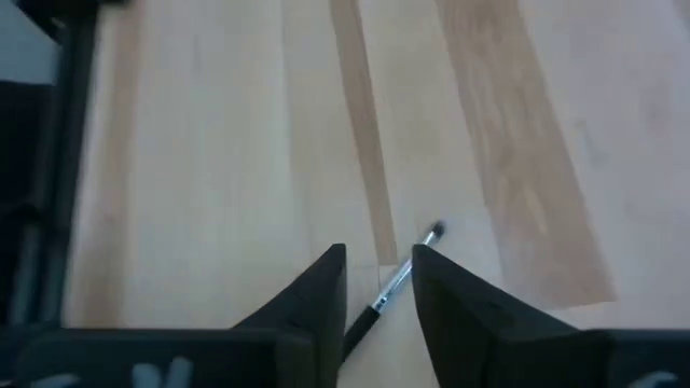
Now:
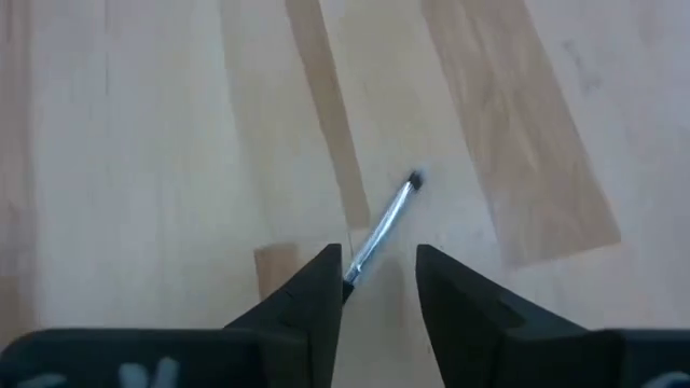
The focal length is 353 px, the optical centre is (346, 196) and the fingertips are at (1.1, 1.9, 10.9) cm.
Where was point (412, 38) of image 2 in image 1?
[445, 103]
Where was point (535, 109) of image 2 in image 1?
[547, 177]
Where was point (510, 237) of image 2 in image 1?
[515, 285]
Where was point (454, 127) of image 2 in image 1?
[475, 187]
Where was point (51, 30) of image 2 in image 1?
[154, 73]
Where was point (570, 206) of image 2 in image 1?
[572, 265]
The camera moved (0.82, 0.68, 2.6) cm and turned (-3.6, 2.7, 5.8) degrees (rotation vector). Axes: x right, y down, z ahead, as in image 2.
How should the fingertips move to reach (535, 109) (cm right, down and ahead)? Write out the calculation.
Same point in image 1: (547, 177)
Lens distortion: small
With the camera's turn undone = (547, 177) rotated by (3.6, -2.7, -5.8) degrees = (523, 136)
Parallax in y = 136 − 109 = 27 px
Pixels from centre = 136 − 196 = -60 px
Depth = (focal length × move down − pixels from centre × move ahead) ÷ parallax = (353 × 0.68 − (-60) × 2.6) ÷ 27 = (240.04 − (-156)) ÷ 27 = 396.04 ÷ 27 = 14.7 cm
Right of the camera = (x − centre x) × depth ÷ focal length = (535 − 346) × 14.7 ÷ 353 = 7.9 cm
Down from the camera = (y − centre y) × depth ÷ focal length = (109 − 196) × 14.7 ÷ 353 = -3.6 cm
From the fingertips = (right, down, depth) − fingertips = (7.9, -3.6, 14.7) − (1.1, 1.9, 10.9) = (6.8, -5.5, 3.8) cm
Between the fingers? no
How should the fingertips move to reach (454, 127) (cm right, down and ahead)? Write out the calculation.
Same point in image 1: (475, 187)
Lens distortion: small
With the camera's turn undone = (475, 187) rotated by (3.6, -2.7, -5.8) degrees = (454, 153)
Parallax in y = 153 − 127 = 26 px
Pixels from centre = 153 − 196 = -43 px
Depth = (focal length × move down − pixels from centre × move ahead) ÷ parallax = (353 × 0.68 − (-43) × 2.6) ÷ 26 = (240.04 − (-111.8)) ÷ 26 = 351.84 ÷ 26 = 13.5 cm
Right of the camera = (x − centre x) × depth ÷ focal length = (454 − 346) × 13.5 ÷ 353 = 4.1 cm
Down from the camera = (y − centre y) × depth ÷ focal length = (127 − 196) × 13.5 ÷ 353 = -2.6 cm
From the fingertips = (right, down, depth) − fingertips = (4.1, -2.6, 13.5) − (1.1, 1.9, 10.9) = (3.0, -4.5, 2.6) cm
Between the fingers? no
